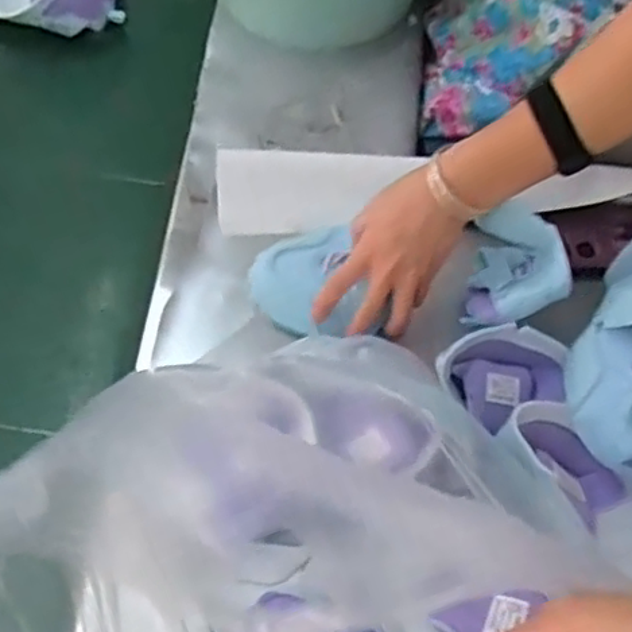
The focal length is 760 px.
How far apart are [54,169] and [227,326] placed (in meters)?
0.278

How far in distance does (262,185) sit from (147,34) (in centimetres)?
27.9

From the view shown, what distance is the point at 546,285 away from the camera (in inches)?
25.68

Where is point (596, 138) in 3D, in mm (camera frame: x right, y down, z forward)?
(205, -125, 617)

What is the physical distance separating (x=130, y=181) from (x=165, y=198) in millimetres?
46

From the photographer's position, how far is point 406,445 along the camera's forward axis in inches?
22.63

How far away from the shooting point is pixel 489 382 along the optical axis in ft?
2.197

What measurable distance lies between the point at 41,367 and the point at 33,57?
0.424 meters

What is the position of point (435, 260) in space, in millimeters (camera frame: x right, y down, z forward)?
(100, -41, 677)

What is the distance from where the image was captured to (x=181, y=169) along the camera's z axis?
84.0 cm

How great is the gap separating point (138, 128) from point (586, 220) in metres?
0.484

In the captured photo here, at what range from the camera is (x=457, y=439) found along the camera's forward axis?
533mm

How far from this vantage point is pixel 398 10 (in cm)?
95.0

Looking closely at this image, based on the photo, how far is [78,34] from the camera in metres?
0.955

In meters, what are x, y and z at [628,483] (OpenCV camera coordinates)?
(0.251, 0.139, 0.625)

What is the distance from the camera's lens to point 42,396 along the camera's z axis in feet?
2.290

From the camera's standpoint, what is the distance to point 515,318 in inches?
26.20
